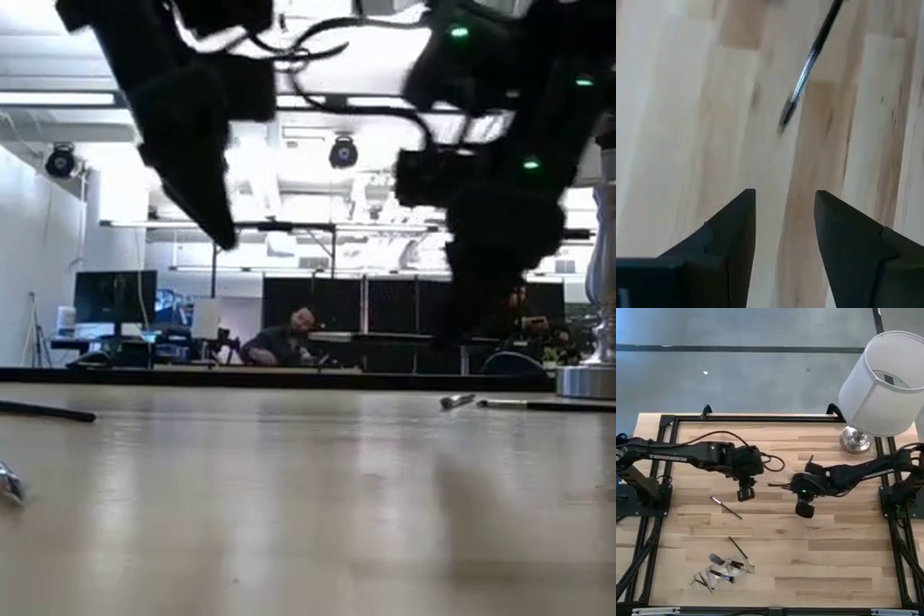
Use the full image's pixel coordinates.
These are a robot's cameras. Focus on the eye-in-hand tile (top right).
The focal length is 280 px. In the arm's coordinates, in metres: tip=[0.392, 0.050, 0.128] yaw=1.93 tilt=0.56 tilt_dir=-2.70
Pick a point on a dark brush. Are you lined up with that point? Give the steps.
Dark brush: at (810, 59)
Spot straight below the gripper: (786, 209)
Error right in the image ≈ 0.023 m
Error up in the image ≈ 0.127 m
Image right, in the arm's axes = (cos(yaw), sin(yaw)) = (cos(1.93), sin(1.93)) = (-0.352, 0.936)
Image up, in the arm's axes = (-sin(yaw), cos(yaw)) = (-0.936, -0.352)
Move = error right × image right + error up × image up = 0.023 × (-0.352, 0.936) + 0.127 × (-0.936, -0.352) = (-0.127, -0.023) m
New position = tip + move = (0.392, 0.050) + (-0.127, -0.023) = (0.265, 0.027) m
Distance to move = √((-0.127)² + (-0.023)²) = 0.129 m
Lined up (within 0.02 m)? 0.129 ≥ 0.02, so no
